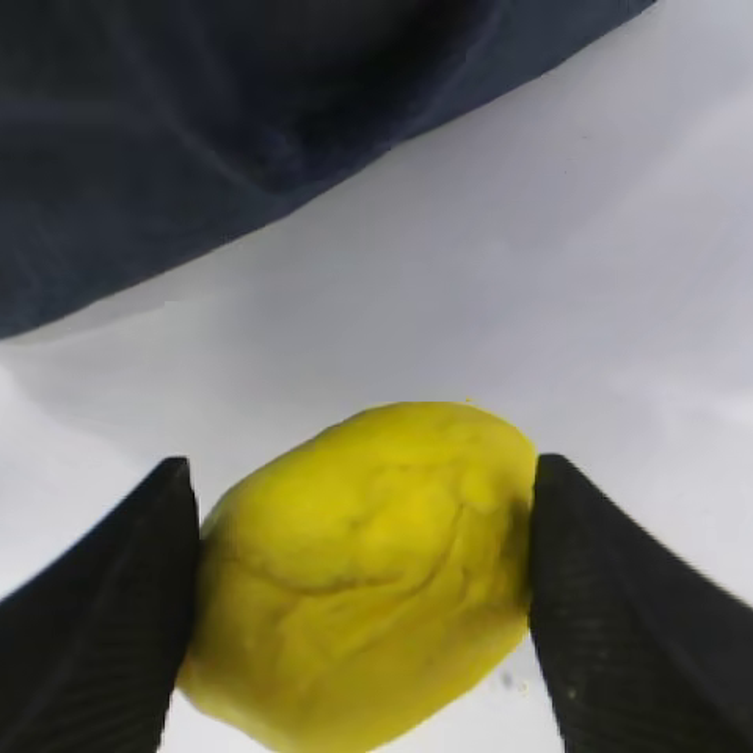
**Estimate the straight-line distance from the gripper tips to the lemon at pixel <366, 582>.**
1.5cm

